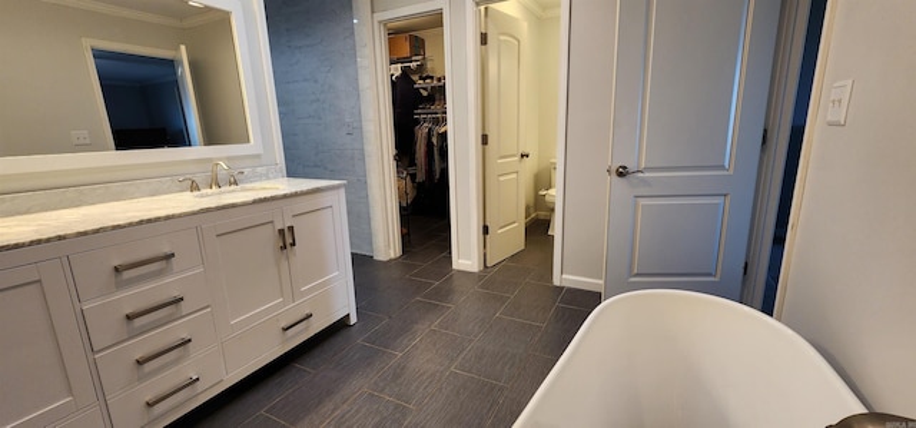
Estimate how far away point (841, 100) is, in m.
1.06
